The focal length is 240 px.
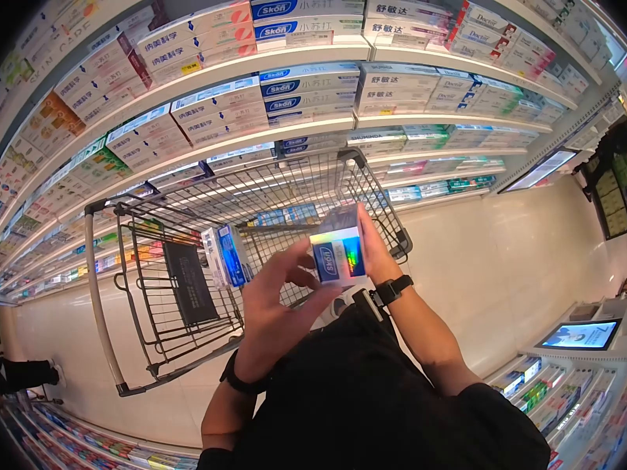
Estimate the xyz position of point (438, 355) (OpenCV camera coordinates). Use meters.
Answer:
(0.199, 0.192, 0.314)

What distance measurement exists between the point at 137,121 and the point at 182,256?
43.2 cm

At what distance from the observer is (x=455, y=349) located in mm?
311

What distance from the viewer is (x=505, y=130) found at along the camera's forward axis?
751 mm

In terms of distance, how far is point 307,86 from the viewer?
0.489 meters

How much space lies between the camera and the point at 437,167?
104.6 centimetres

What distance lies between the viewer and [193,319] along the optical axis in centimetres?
59.9

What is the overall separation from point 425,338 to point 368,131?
704 mm

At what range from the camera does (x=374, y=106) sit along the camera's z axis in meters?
0.593

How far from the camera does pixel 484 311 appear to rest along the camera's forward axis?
4.184 feet

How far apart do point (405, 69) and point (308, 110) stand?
28.1cm

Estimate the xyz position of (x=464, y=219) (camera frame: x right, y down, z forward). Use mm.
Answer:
(1076, -122, 1479)

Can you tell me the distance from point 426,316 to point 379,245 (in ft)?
0.482

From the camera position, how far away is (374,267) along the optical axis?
40.8 cm

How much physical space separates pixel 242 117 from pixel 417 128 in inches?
24.67

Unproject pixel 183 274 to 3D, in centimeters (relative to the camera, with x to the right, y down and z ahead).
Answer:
(-39.3, 11.5, 64.9)

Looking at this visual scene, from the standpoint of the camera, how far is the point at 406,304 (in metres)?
0.371
